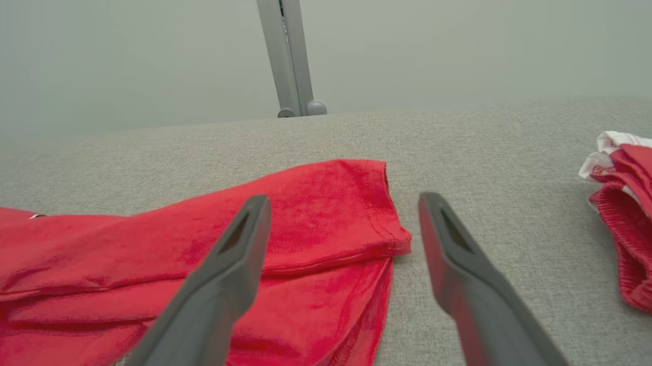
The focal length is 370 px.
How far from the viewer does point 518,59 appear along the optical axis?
66.2 centimetres

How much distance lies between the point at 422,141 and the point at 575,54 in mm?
499

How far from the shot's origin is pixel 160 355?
62 millimetres

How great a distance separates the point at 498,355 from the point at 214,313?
52mm

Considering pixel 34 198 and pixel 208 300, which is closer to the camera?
pixel 208 300

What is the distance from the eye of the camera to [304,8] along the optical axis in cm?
64.5

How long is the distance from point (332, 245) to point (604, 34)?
68.2cm

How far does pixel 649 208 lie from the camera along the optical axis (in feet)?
0.62

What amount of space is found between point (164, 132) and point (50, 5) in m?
0.45

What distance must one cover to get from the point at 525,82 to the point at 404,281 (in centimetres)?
61.7

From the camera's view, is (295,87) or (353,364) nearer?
(353,364)

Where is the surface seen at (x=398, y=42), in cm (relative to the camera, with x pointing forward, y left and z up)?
(66.3, -12.9, 25.3)

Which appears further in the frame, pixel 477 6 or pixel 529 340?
pixel 477 6

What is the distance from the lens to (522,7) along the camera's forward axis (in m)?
0.61

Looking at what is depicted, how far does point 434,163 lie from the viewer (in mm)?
317

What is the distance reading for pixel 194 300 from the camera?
0.240 feet

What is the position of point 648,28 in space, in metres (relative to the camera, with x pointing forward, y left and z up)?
(0.609, -0.552, 0.264)

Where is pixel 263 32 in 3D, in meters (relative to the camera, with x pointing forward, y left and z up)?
(0.666, 0.113, 0.272)

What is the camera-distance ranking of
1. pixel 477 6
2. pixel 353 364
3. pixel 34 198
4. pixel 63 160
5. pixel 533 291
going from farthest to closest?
pixel 477 6
pixel 63 160
pixel 34 198
pixel 533 291
pixel 353 364

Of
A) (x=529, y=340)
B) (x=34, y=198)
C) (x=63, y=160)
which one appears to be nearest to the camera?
(x=529, y=340)

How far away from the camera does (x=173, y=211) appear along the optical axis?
230 millimetres

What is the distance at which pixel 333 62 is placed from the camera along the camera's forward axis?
69.8 centimetres

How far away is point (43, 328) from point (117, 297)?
53mm
